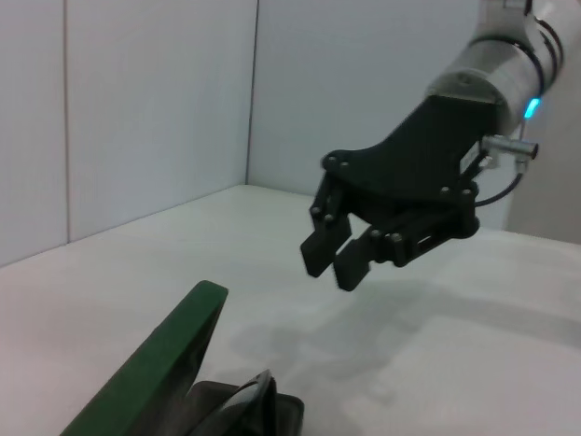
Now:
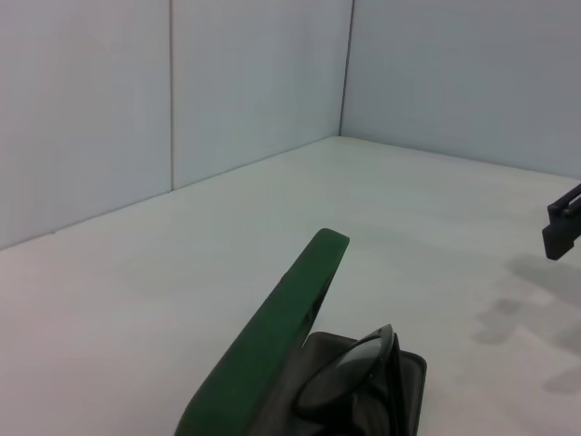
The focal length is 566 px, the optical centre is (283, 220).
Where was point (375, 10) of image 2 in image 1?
[273, 67]
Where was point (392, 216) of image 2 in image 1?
[288, 262]
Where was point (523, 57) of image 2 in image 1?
[406, 112]
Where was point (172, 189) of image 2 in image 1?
[69, 241]
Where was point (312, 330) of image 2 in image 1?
[197, 380]
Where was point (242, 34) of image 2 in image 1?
[139, 89]
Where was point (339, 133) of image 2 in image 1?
[246, 182]
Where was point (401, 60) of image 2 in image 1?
[299, 113]
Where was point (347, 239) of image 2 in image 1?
[226, 290]
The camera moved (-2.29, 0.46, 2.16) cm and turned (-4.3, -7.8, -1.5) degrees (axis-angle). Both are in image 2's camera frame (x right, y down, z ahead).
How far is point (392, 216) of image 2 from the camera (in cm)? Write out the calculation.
Same point in image 1: (288, 262)
Lens distortion: small
Without the rotation = (288, 262) rotated by (4.3, 7.8, 1.5) degrees = (365, 221)
Shift in x = 365 − 392 = -27 px
Pixels from centre = 365 − 283 = 82 px
Depth = (focal length × move right − pixels from centre × move ahead) / shift = (566 × (-2.29) − 82 × 2.16) / (-27) = (-1296.14 − 177.12) / (-27) = -1473.26 / (-27) = 54.6 cm
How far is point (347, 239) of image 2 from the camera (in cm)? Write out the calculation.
Same point in image 1: (226, 290)
Lens distortion: small
Without the rotation = (226, 290) rotated by (4.3, 7.8, 1.5) degrees = (302, 246)
Shift in x = 302 − 347 = -45 px
Pixels from centre = 302 − 283 = 19 px
Depth = (focal length × move right − pixels from centre × move ahead) / shift = (566 × (-2.29) − 19 × 2.16) / (-45) = (-1296.14 − 41.04) / (-45) = -1337.18 / (-45) = 29.7 cm
